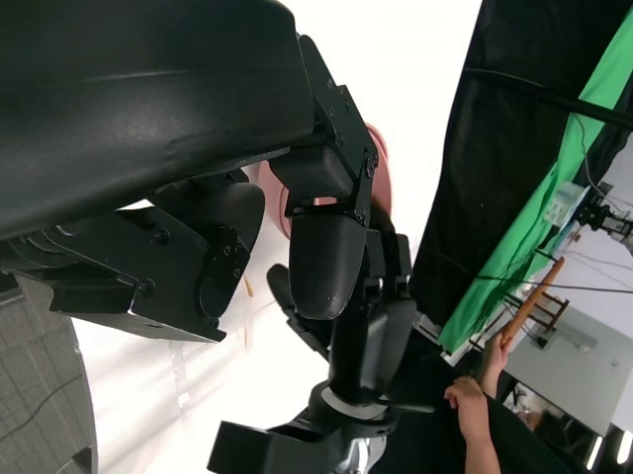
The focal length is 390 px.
> How far is point x=464, y=25 from me, looking through this camera? [mm]
478 mm.
> I'd like the distance from the camera to point x=396, y=212. [mm]
607 mm.
> Camera distance of point x=170, y=389? [mm]
414 mm.
> Please tell me the depth of point x=317, y=341 as seen from the camera. [mm]
329 mm.
> What's the straight distance from point x=170, y=389 over to point x=317, y=341? [mm]
194 mm.
> Report the depth value at point x=264, y=442. [mm]
224 mm.
